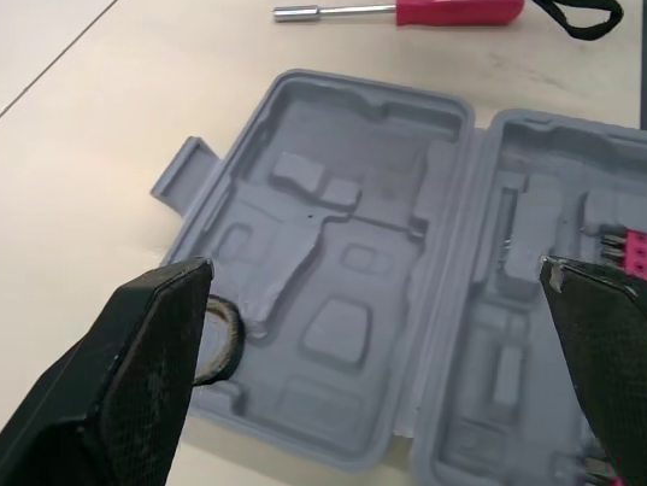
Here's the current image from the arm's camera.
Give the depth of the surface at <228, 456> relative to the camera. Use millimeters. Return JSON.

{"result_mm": 188}

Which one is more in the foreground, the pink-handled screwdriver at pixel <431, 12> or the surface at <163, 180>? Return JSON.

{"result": "surface at <163, 180>"}

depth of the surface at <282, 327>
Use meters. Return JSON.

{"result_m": 0.209}

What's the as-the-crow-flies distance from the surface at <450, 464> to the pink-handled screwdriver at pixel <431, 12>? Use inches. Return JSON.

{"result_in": 11.1}

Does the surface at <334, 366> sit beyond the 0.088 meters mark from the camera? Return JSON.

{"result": true}

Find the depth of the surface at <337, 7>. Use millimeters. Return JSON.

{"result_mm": 339}

